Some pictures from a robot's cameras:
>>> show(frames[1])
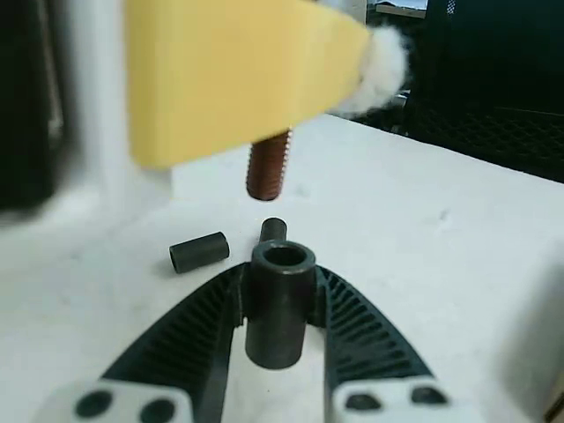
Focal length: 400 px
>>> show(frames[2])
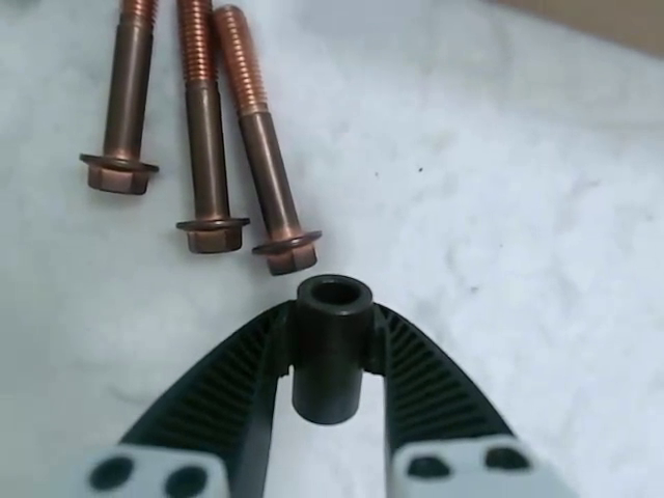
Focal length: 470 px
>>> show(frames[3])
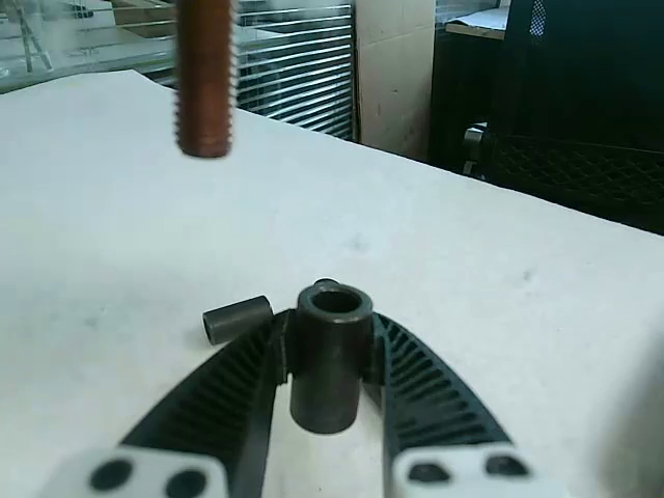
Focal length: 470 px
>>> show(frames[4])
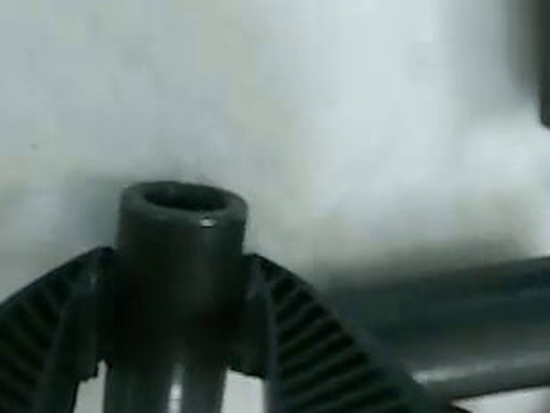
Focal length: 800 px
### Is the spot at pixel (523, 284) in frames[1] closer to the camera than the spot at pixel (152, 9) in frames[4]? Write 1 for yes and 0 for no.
0

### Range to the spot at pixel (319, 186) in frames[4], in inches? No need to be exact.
Approximately 5 inches.

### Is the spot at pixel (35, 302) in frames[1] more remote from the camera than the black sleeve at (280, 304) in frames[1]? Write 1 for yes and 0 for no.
1

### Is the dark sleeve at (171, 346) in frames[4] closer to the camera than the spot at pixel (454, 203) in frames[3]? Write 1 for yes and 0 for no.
1

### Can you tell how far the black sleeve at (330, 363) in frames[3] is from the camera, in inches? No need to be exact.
Approximately 5 inches.

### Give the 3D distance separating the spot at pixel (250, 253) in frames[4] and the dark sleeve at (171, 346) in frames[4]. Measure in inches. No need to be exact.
Approximately 1 inch.

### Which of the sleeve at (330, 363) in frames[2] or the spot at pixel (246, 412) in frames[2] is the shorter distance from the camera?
The spot at pixel (246, 412) in frames[2].

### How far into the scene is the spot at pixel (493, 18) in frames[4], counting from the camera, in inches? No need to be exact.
Approximately 5 inches.

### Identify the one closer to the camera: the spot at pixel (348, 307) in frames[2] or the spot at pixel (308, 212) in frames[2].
The spot at pixel (348, 307) in frames[2].

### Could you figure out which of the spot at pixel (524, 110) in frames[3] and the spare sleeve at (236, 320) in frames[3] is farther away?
The spot at pixel (524, 110) in frames[3].

